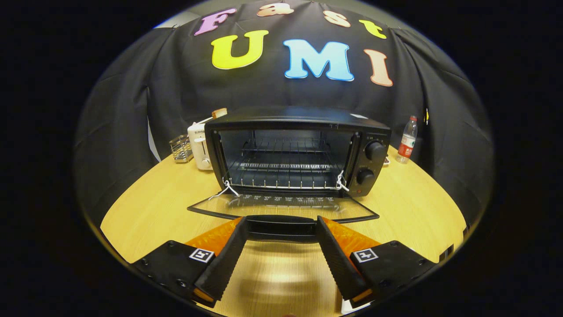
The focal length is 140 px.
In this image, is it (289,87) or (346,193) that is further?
(289,87)

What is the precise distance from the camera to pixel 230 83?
22.12 inches

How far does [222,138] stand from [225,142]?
0.018 m

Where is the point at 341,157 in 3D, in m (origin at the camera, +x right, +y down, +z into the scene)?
(0.115, -0.016, 0.279)

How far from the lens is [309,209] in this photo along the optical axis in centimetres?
26.3

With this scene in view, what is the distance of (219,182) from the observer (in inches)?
10.20

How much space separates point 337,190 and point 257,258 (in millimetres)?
202

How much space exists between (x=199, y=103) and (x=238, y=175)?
23.89 inches

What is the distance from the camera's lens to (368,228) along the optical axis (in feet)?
0.697

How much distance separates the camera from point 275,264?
16.6 centimetres

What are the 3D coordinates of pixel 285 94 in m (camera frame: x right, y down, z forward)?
(0.004, -0.371, 0.602)

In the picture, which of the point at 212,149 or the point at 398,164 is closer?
the point at 212,149

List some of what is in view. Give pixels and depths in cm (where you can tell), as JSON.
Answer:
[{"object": "toaster oven", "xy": [297, 149]}, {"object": "white toaster", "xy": [199, 147], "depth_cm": 34.3}, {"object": "water bottle", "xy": [407, 140]}, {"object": "small clear holder", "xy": [181, 148]}, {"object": "worktop", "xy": [145, 211]}, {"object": "wire rack", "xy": [283, 169]}]

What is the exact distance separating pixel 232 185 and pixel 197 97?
0.652 meters

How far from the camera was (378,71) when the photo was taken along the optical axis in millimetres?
499

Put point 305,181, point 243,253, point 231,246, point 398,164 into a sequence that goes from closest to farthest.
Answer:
point 231,246 < point 243,253 < point 305,181 < point 398,164

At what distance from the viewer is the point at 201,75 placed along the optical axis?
1.709 ft

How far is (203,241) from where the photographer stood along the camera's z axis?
0.082m
